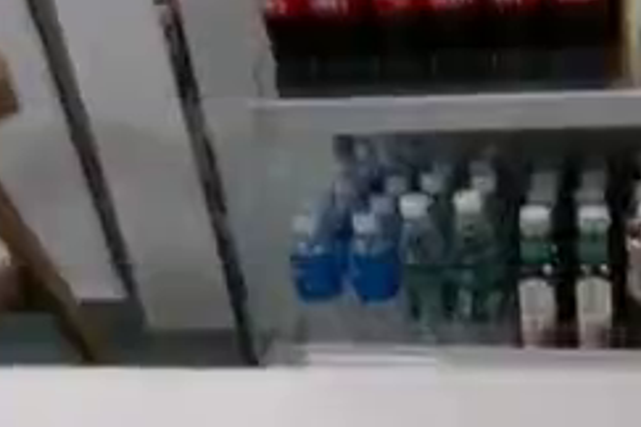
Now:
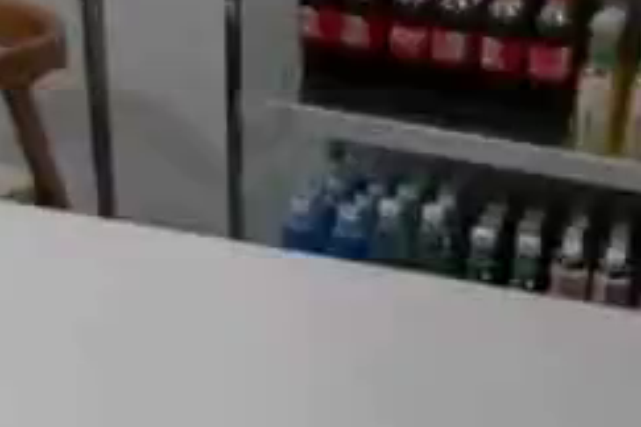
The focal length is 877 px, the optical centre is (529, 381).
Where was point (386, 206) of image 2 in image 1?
[409, 206]
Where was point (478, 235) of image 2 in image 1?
[528, 219]
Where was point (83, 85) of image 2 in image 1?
[61, 127]
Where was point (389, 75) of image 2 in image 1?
[380, 39]
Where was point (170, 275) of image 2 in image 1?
out of view
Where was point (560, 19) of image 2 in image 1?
out of view
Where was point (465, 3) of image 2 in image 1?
out of view
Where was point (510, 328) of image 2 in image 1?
out of view
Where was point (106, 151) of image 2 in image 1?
[103, 195]
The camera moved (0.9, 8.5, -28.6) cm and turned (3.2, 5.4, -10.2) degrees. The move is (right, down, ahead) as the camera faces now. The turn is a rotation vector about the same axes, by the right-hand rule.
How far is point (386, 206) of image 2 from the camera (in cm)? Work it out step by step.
Same point in image 1: (409, 206)
Lens distortion: small
Corrected for the turn = (409, 206) rotated by (-3.2, -5.4, 10.2) degrees = (355, 228)
Disparity in x = 355 - 386 = -31 px
Pixels from centre = 355 - 529 = -174 px
Depth = (focal length × move right - pixels from centre × move ahead) / disparity = (877 × 0.9 - (-174) × (-28.6)) / (-31) = (789.3 - 4976.4) / (-31) = -4187.1 / (-31) = 135.1 cm
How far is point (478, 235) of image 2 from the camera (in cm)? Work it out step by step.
Same point in image 1: (528, 219)
Lens distortion: small
Corrected for the turn = (528, 219) rotated by (-3.2, -5.4, 10.2) degrees = (470, 264)
Disparity in y = 264 - 235 = 29 px
Pixels from centre = 264 - 381 = -117 px
Depth = (focal length × move down - pixels from centre × move ahead) / disparity = (877 × 8.5 - (-117) × (-28.6)) / 29 = (7454.5 - 3346.2) / 29 = 4108.3 / 29 = 141.7 cm
